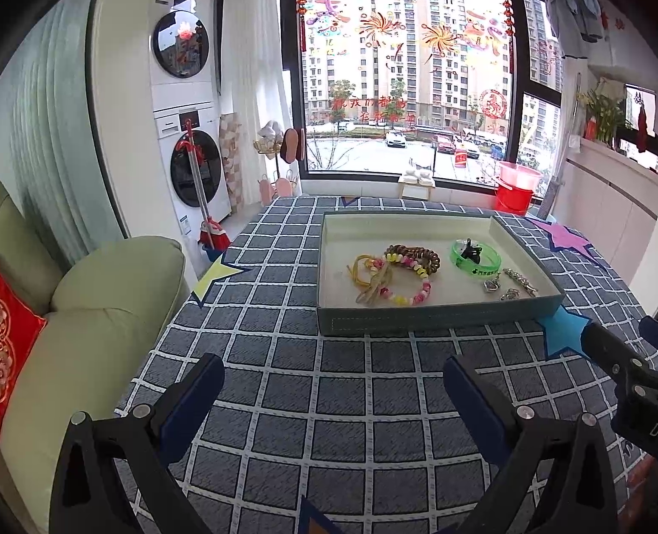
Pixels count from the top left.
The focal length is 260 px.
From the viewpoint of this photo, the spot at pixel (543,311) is 22.4 centimeters away.
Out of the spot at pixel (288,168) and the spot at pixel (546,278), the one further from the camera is the spot at pixel (288,168).
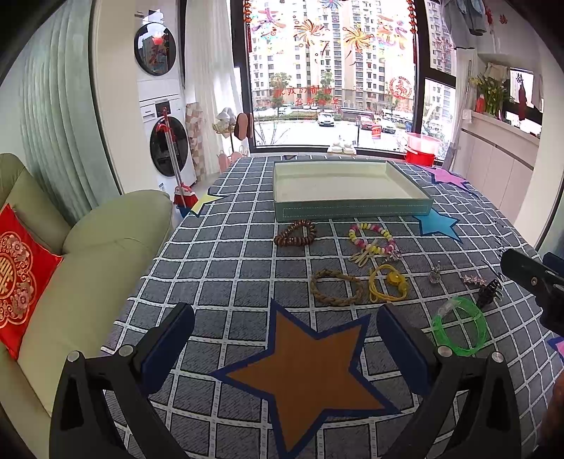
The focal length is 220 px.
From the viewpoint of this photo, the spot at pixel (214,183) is 48.2 centimeters away.
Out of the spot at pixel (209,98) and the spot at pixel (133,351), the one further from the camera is the spot at pixel (209,98).
